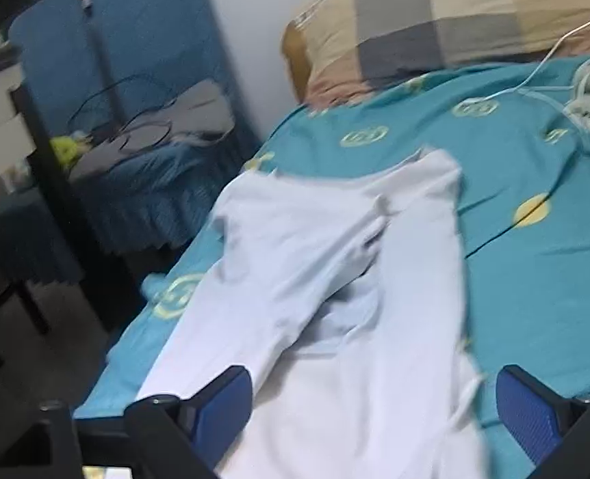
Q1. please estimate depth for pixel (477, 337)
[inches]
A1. ~13.7in

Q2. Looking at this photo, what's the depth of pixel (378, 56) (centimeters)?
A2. ~95.7cm

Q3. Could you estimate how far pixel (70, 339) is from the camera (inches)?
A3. ~54.1in

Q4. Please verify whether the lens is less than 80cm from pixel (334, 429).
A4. yes

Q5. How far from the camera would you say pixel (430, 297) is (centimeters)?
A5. ~36.7cm

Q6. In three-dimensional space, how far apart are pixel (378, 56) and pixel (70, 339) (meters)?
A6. ~1.125m

